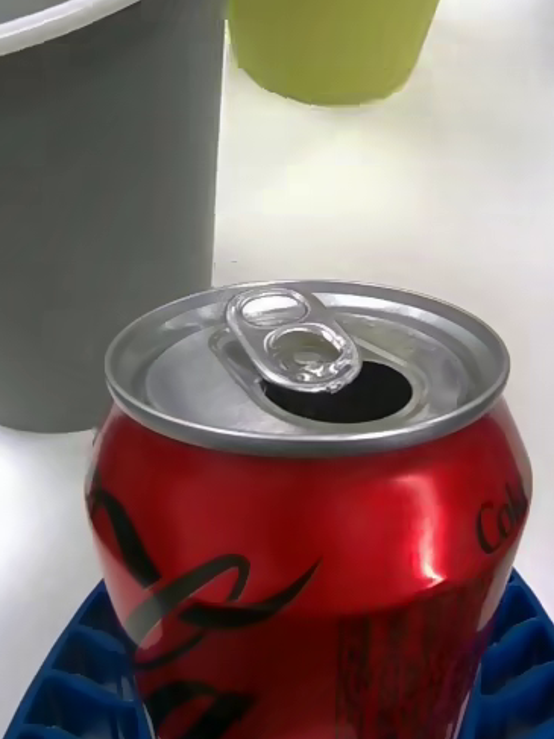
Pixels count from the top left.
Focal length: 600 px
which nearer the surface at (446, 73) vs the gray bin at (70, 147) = The gray bin at (70, 147)
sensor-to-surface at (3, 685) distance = 11in
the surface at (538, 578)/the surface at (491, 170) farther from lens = The surface at (491, 170)
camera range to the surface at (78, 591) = 11in
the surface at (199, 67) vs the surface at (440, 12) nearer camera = The surface at (199, 67)
